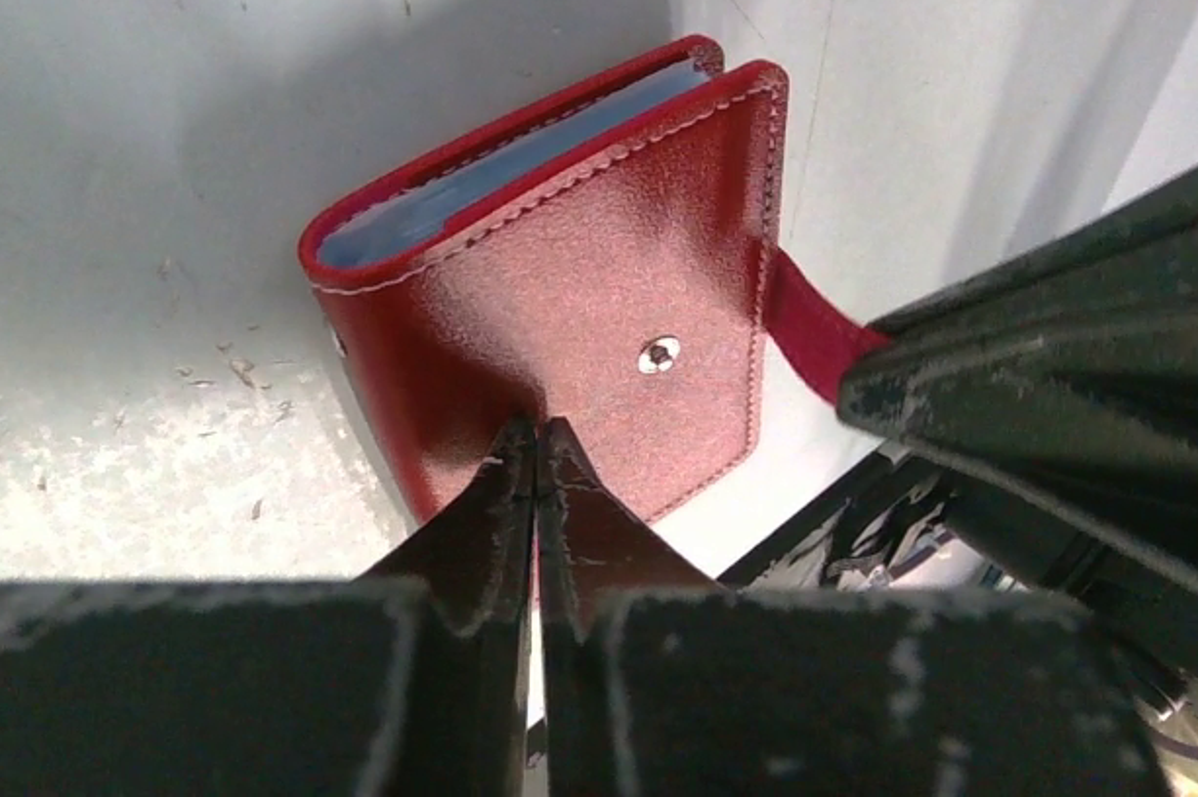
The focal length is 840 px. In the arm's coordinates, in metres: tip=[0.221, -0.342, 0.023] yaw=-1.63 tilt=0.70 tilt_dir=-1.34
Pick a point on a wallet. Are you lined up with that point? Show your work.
Wallet: pixel (554, 278)
Spot straight below the gripper: (484, 389)
Offset right in the picture ≈ 0.002 m
Offset up in the picture ≈ 0.035 m
Picture right, in the arm's axes = (cos(yaw), sin(yaw)) = (cos(-1.63), sin(-1.63)) = (-0.059, -0.998)
Picture up, in the arm's axes = (-sin(yaw), cos(yaw)) = (0.998, -0.059)
Move = offset right × picture right + offset up × picture up = 0.002 × (-0.059, -0.998) + 0.035 × (0.998, -0.059) = (0.035, -0.004) m
Target = tip + move = (0.221, -0.342) + (0.035, -0.004) = (0.256, -0.346) m
Distance to move = √(0.035² + (-0.004)²) = 0.035 m
Lined up (within 0.02 m)? 0.035 ≥ 0.02, so no
